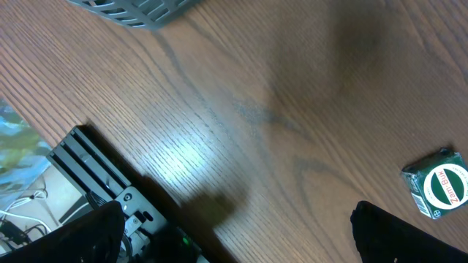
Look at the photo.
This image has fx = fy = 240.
**Question:** From the tips of the fingers, how far forward along the approach axis is the barcode @ (418, 199)? Round it. Tell me briefly.
**Answer:** 16cm from the fingertips.

**Question:** What lateral correction lines the TCP up with the barcode @ (418, 199)? Round it. Tell me briefly.
**Answer:** Best guess: 23cm to the right.

